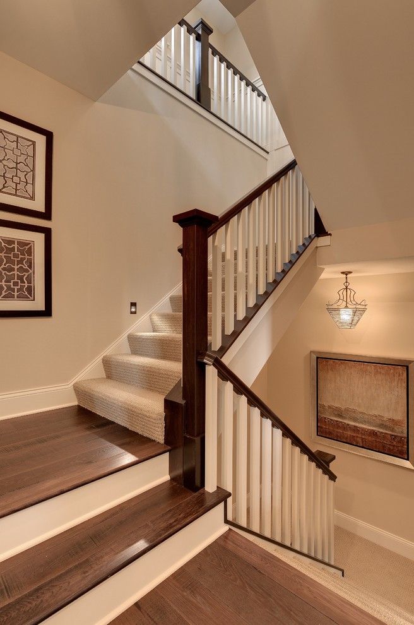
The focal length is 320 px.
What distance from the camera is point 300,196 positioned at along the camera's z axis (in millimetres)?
2588

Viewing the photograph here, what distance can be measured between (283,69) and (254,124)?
2.86 meters

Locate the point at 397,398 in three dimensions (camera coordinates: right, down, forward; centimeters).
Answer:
(194, 87, 321)

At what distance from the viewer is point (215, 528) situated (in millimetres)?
1477

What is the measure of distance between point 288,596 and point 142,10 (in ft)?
9.43

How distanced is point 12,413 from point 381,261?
2.85 meters

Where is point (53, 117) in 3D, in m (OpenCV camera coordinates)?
(-1.11, -1.40, 2.28)

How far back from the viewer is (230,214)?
5.84ft

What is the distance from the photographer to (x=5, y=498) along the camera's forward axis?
3.99 feet

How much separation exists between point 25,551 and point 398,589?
319cm

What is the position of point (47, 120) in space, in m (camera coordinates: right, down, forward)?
(-1.13, -1.36, 2.24)

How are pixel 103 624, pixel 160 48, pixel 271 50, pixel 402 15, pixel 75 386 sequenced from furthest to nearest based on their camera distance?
1. pixel 160 48
2. pixel 75 386
3. pixel 271 50
4. pixel 402 15
5. pixel 103 624

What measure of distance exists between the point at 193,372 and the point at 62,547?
844 millimetres

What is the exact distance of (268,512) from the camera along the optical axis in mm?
1773

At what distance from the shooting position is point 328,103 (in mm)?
1846

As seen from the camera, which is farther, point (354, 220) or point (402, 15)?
point (354, 220)

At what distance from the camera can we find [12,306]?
209cm

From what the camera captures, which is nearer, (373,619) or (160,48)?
(373,619)

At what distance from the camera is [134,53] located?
6.81 feet

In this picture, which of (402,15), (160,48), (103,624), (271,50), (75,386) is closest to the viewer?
(103,624)

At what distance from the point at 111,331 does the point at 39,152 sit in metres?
1.39

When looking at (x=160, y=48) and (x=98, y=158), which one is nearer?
(x=98, y=158)

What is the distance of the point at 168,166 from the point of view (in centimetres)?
311
